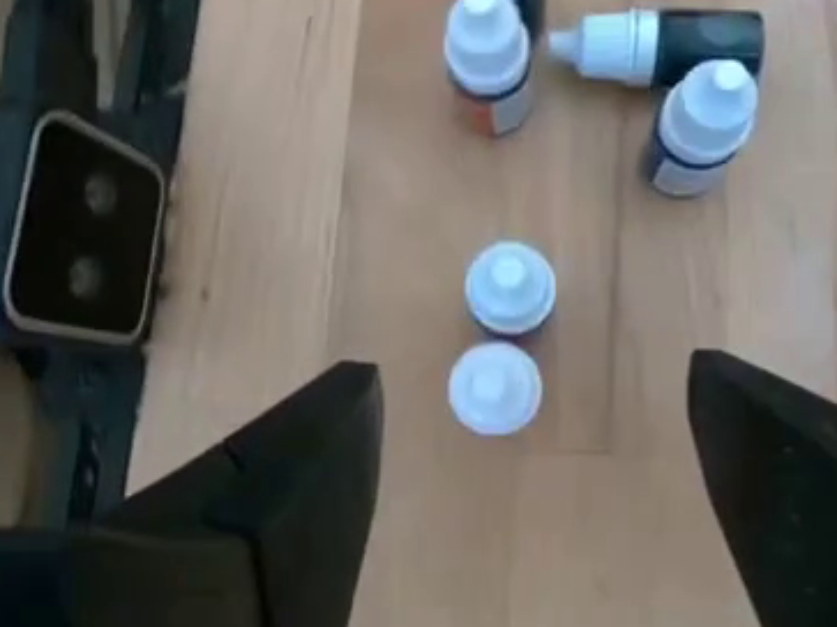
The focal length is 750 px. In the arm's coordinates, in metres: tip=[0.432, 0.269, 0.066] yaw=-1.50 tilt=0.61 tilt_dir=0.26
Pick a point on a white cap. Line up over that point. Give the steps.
White cap: pixel (496, 374)
Spot straight below the gripper: (546, 389)
Error right in the image ≈ -0.009 m
Error up in the image ≈ 0.003 m
Image right, in the arm's axes = (cos(yaw), sin(yaw)) = (cos(-1.50), sin(-1.50)) = (0.071, -0.997)
Image up, in the arm's axes = (-sin(yaw), cos(yaw)) = (0.997, 0.071)
Move = error right * image right + error up * image up = -0.009 * (0.071, -0.997) + 0.003 * (0.997, 0.071) = (0.002, 0.009) m
Target = tip + move = (0.432, 0.269) + (0.002, 0.009) = (0.434, 0.278) m
Length of the move = sqrt(0.002^2 + 0.009^2) = 0.009 m
Lined up already (within 0.02 m)? 0.009 < 0.02, so yes
